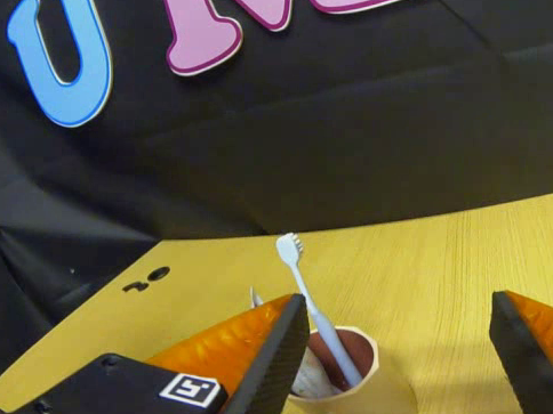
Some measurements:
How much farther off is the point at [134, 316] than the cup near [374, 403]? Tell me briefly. About 379 millimeters further away.
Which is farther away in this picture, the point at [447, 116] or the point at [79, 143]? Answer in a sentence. The point at [79, 143], it's more distant.
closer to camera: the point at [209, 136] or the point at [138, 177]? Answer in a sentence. The point at [209, 136] is closer to the camera.
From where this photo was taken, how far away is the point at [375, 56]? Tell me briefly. About 341 millimeters from the camera.
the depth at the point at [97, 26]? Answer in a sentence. It's roughly 435 millimeters from the lens.
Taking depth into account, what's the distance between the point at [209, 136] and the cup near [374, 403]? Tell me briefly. 419 millimeters or so.
